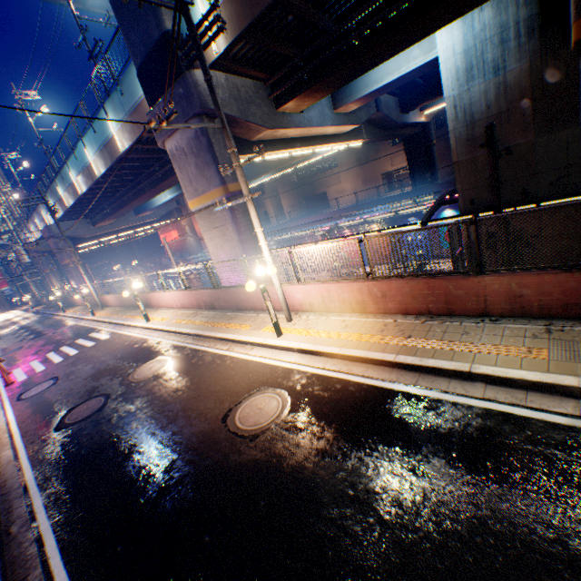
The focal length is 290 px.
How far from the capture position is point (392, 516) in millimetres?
3557

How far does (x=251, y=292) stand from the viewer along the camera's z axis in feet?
37.5

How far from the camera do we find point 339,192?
181ft

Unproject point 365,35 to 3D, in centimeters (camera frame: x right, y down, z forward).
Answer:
(272, -925, 1055)

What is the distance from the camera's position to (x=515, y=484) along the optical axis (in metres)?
3.48

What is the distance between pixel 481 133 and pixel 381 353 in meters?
13.5

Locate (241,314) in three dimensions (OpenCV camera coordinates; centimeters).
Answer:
(-205, 99, 1201)

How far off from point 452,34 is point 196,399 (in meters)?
18.1

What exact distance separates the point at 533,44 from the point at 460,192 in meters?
6.02

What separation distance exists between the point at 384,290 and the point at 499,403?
12.2ft

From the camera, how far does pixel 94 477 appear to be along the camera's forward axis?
5801 millimetres

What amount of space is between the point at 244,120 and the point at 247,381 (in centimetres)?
1098

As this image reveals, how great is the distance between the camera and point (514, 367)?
16.1 ft

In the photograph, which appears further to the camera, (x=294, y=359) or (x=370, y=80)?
(x=370, y=80)

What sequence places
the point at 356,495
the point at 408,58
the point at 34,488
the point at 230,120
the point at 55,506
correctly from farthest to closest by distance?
1. the point at 408,58
2. the point at 230,120
3. the point at 34,488
4. the point at 55,506
5. the point at 356,495

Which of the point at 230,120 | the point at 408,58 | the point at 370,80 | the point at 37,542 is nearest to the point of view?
the point at 37,542

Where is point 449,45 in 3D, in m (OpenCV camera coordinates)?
(7.27, -11.16, 13.25)

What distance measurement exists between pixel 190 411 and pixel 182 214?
44.0m

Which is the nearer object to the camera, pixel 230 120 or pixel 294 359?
pixel 294 359

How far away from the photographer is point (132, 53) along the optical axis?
12.4 meters

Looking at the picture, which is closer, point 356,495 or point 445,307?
point 356,495

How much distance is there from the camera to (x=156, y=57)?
11602 mm

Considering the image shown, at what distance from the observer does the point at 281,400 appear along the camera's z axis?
6.29m
